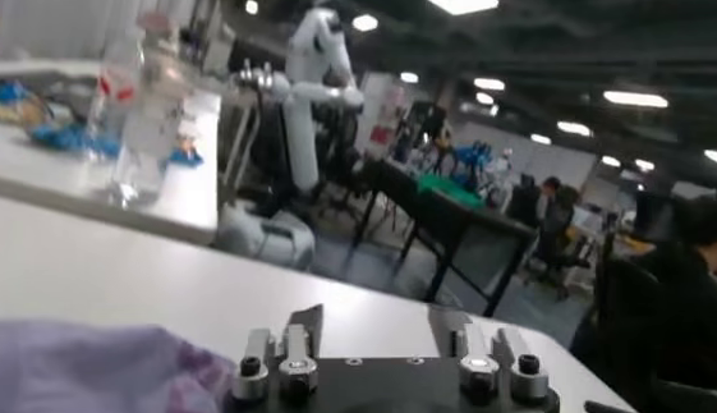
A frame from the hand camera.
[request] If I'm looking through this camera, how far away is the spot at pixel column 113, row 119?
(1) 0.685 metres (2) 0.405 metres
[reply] 1
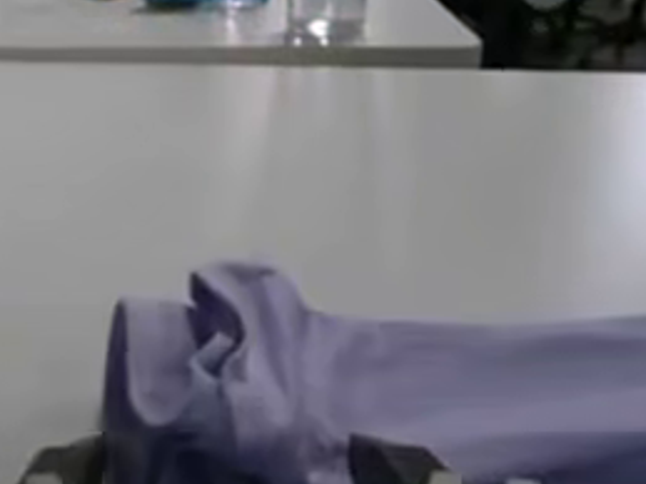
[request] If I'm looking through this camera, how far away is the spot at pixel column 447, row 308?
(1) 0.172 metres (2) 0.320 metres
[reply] 2
